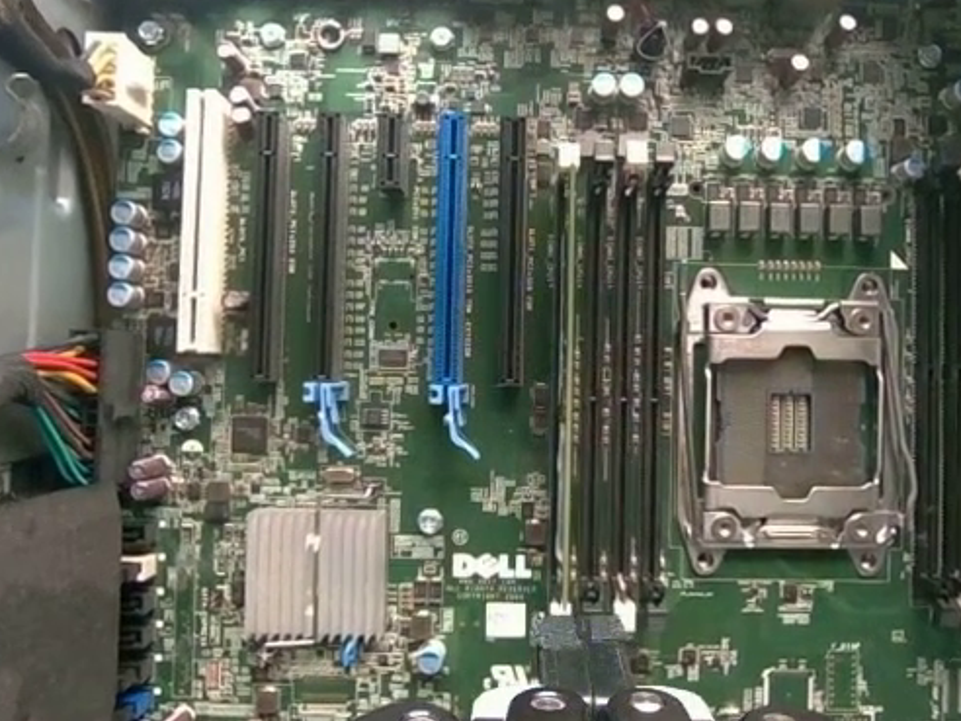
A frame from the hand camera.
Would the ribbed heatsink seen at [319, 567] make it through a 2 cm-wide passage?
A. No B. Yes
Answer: A. No
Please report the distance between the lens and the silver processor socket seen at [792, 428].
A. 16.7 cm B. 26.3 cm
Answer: B. 26.3 cm
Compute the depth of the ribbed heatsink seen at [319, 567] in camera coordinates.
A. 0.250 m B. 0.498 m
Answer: A. 0.250 m
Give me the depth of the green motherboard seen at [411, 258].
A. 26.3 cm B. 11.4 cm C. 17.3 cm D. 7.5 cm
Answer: A. 26.3 cm
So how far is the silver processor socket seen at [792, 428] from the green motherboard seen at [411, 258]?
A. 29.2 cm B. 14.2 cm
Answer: B. 14.2 cm
